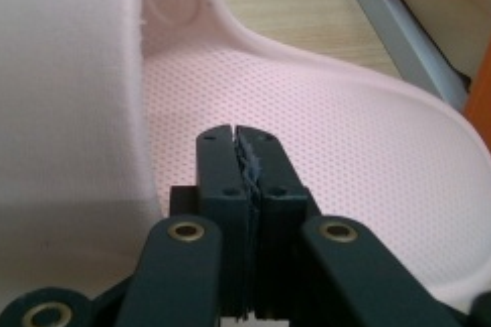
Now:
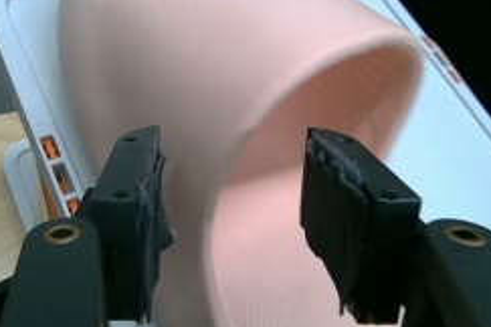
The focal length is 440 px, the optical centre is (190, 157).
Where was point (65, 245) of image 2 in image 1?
on the gripper
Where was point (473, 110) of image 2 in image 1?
out of view
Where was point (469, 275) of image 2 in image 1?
on the gripper
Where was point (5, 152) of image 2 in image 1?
out of view
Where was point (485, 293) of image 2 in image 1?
on the gripper
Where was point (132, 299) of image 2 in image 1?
on the gripper
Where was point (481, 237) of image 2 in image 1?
on the gripper
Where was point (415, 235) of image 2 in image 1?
on the gripper
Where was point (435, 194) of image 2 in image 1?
out of view
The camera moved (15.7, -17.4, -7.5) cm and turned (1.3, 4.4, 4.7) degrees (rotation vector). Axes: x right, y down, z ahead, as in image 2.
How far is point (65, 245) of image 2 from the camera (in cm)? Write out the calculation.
In image 1: it moves with the camera, so can't triangulate
Estimated depth ≈ 6.8 cm
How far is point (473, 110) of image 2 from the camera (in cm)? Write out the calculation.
In image 1: out of view, so can't triangulate
Estimated depth ≈ 25.5 cm
